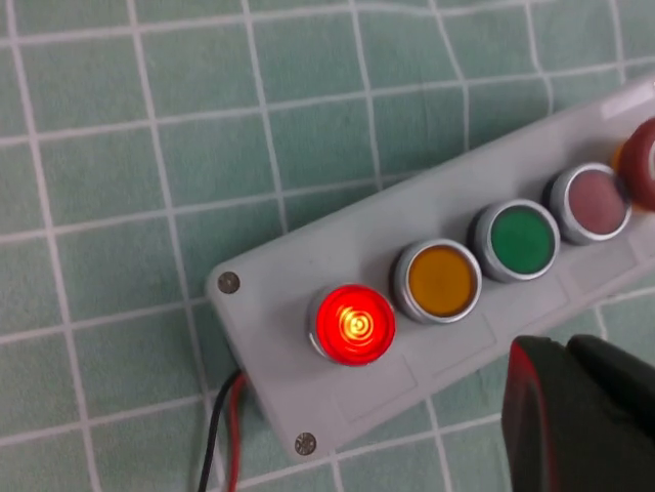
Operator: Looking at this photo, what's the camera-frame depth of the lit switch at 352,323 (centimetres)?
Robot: ~18.4 cm.
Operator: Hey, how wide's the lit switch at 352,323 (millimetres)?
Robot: ~25 mm.
